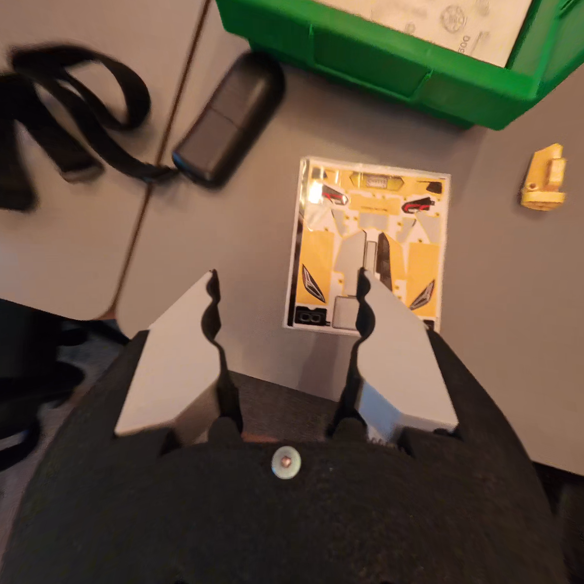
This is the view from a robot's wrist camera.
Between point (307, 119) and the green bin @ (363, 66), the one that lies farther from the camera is point (307, 119).
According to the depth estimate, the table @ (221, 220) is 191mm from the camera.
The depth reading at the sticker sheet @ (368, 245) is 191mm.
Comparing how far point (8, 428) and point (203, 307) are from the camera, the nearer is point (203, 307).
